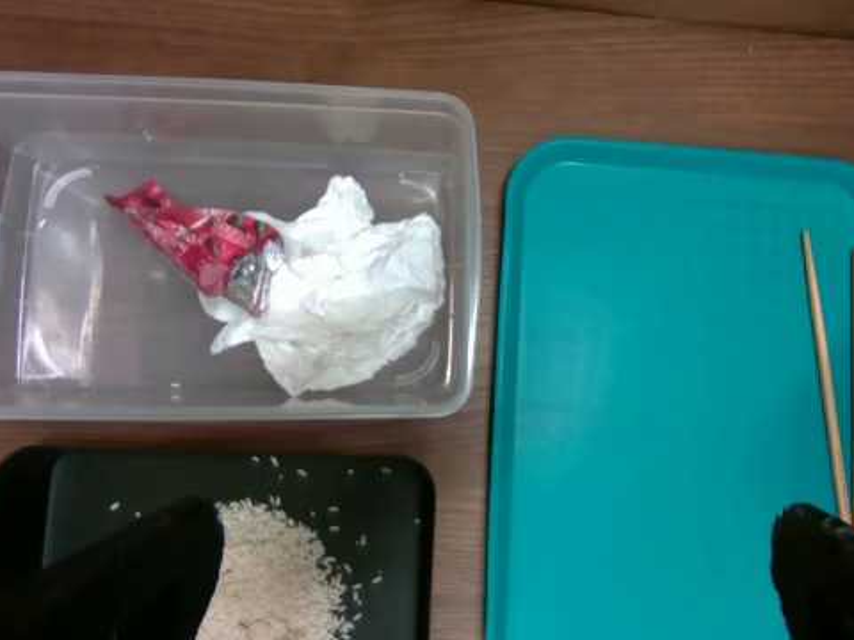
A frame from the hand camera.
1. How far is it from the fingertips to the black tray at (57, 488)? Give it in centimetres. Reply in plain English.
The gap between the jaw tips and the black tray is about 42.3 centimeters.
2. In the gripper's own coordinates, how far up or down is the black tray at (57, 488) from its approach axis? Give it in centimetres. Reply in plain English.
In the gripper frame, the vertical correction needed to align with the black tray at (57, 488) is 19.8 centimeters down.
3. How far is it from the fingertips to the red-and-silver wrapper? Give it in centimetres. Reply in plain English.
The gap between the jaw tips and the red-and-silver wrapper is about 32.4 centimeters.
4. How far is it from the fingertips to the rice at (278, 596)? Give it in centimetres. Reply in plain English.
The gap between the jaw tips and the rice at (278, 596) is about 36.1 centimeters.
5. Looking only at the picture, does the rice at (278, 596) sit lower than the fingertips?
Yes.
